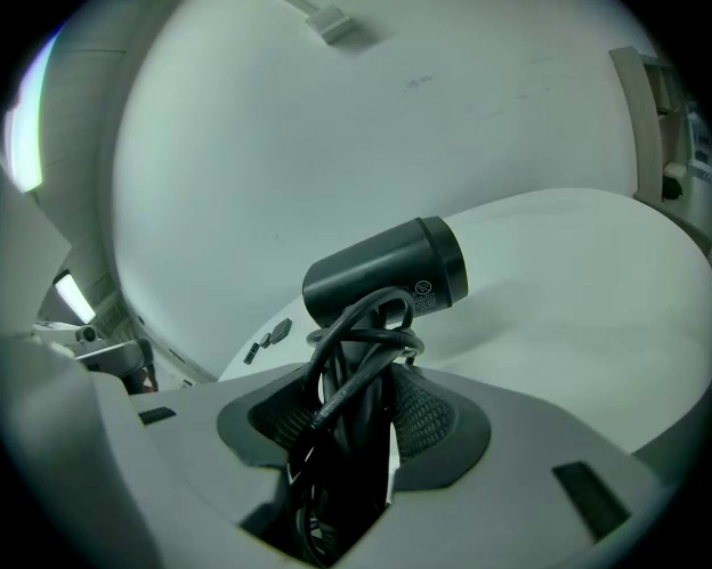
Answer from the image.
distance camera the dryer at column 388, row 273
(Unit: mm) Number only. 120
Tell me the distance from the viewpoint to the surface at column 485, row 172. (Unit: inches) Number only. 13
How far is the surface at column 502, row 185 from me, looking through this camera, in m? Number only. 0.35
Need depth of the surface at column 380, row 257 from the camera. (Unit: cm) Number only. 12
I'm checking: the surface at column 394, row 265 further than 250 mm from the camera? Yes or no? No
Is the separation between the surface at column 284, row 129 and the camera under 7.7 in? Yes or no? No
